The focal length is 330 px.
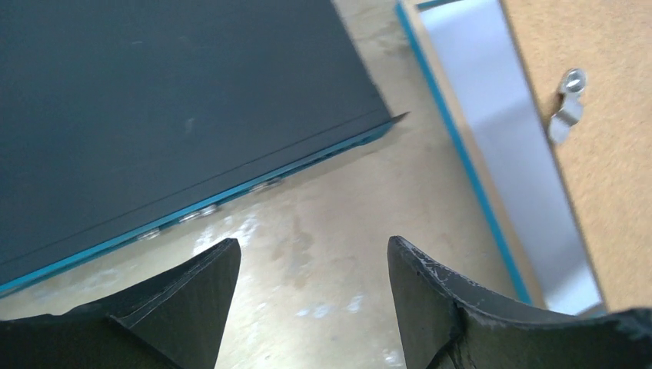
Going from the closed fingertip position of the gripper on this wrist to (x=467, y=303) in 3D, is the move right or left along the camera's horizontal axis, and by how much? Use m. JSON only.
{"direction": "right", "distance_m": 0.039}

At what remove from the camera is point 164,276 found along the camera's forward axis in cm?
9.7

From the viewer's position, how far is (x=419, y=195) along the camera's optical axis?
1.221 ft

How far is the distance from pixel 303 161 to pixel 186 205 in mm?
113

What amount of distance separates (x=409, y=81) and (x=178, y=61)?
9.95 inches

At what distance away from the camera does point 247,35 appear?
32.9 centimetres

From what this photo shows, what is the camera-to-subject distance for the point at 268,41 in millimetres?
331

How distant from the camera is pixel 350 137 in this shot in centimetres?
32.6

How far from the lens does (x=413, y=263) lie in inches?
4.29

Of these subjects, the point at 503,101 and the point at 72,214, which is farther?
the point at 503,101

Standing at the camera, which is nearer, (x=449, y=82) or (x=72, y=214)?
(x=72, y=214)

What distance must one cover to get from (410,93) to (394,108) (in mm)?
28

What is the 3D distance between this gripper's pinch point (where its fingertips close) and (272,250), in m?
0.203

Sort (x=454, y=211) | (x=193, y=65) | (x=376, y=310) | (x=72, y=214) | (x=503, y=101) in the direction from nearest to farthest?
(x=72, y=214), (x=193, y=65), (x=376, y=310), (x=454, y=211), (x=503, y=101)

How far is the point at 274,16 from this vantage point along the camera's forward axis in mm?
336

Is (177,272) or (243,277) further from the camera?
(243,277)

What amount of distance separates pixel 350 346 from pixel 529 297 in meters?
0.201

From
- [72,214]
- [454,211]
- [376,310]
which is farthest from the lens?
[454,211]

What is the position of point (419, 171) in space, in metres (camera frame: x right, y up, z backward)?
(0.101, 0.018, -0.377)

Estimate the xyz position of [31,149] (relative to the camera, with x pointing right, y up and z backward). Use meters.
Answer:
(-0.261, 0.033, -0.285)

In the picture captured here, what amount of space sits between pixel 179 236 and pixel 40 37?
222 millimetres

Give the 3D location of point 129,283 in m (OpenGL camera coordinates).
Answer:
(-0.195, -0.092, -0.317)

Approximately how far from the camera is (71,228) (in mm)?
279

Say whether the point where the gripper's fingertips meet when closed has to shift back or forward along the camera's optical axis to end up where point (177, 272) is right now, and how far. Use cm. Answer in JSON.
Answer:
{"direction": "back", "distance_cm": 4.9}

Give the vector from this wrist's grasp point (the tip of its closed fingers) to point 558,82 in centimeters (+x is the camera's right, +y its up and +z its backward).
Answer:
(14.4, 8.8, -4.7)

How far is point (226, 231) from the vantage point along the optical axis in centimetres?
33.7

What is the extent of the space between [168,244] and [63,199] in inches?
3.74
